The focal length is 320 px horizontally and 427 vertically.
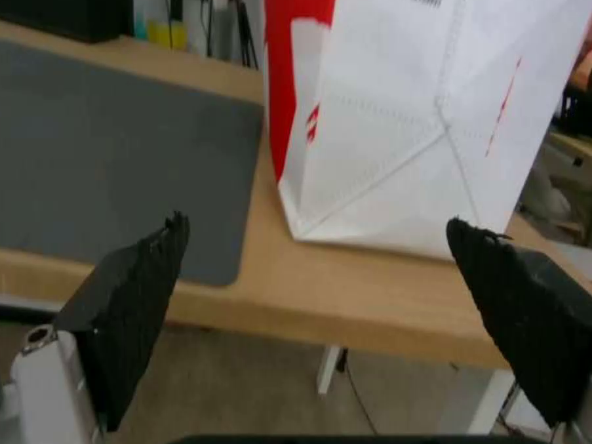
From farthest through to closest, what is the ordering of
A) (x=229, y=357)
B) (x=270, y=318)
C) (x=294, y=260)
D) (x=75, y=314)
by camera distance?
(x=229, y=357) → (x=294, y=260) → (x=270, y=318) → (x=75, y=314)

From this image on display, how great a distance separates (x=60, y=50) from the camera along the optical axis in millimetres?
526

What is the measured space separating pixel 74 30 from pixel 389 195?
2.070 ft

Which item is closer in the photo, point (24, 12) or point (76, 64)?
point (76, 64)

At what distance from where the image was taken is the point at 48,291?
19.2 centimetres

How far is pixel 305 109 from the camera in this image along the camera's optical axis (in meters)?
0.250

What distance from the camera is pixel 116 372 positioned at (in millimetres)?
78

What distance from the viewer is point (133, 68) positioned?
21.44 inches

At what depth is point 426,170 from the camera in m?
0.257

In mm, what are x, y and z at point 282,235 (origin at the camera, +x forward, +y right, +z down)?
(277, -12, 9)

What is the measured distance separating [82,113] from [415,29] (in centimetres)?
37.0

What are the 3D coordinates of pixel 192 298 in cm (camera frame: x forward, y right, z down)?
(20.4, -6.6, 3.7)

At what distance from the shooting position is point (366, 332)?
0.224 meters

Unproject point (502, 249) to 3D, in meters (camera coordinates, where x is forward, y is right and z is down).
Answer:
(0.096, 0.063, 0.006)

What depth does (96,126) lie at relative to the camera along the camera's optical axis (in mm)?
359

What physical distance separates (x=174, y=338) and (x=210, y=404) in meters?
0.239

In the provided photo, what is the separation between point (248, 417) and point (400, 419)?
0.558m

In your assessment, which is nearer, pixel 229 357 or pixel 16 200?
pixel 16 200

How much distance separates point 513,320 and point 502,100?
0.201 m

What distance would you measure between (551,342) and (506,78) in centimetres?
21.2

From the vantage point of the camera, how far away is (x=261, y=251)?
254 millimetres

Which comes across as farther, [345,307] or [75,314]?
[345,307]

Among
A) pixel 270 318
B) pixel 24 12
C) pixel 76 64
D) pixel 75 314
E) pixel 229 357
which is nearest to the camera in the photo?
pixel 75 314
